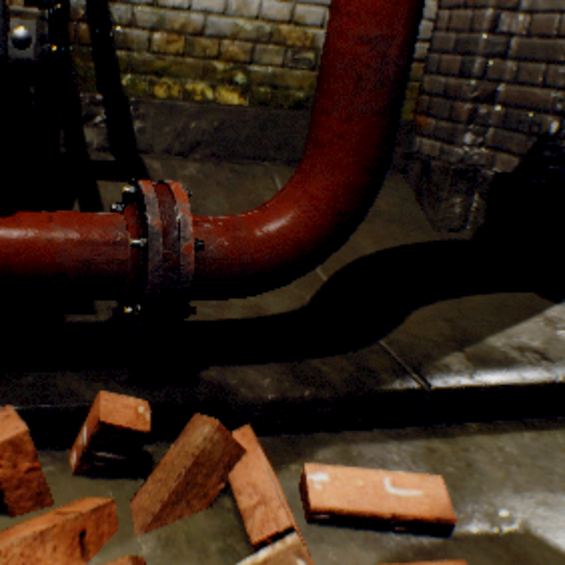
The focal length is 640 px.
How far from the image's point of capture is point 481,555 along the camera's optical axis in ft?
4.86

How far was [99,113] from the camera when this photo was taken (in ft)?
8.29

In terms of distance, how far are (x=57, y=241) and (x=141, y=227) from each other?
0.20 meters

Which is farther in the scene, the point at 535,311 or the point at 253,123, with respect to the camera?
the point at 253,123

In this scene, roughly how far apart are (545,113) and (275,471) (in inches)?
74.6

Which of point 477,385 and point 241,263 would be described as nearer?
point 241,263

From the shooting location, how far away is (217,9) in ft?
8.76

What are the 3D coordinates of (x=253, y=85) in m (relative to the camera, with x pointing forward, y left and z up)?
(2.87, 0.15, 0.89)

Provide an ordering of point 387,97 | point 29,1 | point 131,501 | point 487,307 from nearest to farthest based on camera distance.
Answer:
1. point 131,501
2. point 387,97
3. point 29,1
4. point 487,307

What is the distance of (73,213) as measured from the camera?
1.47m

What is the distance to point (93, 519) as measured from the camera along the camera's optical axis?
48.9 inches

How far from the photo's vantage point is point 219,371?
68.4 inches

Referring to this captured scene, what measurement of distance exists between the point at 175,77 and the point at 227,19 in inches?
13.0

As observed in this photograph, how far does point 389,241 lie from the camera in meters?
2.76

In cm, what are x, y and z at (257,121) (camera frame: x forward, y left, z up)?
(283, 13, 72)

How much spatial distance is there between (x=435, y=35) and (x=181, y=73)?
119cm

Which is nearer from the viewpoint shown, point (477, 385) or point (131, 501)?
point (131, 501)

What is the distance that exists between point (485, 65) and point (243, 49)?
1018 millimetres

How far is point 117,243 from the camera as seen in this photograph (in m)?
1.46

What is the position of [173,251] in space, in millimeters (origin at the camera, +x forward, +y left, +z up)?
(1431, 256, 72)

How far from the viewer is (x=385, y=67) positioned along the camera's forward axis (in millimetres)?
1547

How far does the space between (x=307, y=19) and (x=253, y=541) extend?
2.30 metres

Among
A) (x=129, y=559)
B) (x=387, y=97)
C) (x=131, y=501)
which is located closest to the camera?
(x=129, y=559)
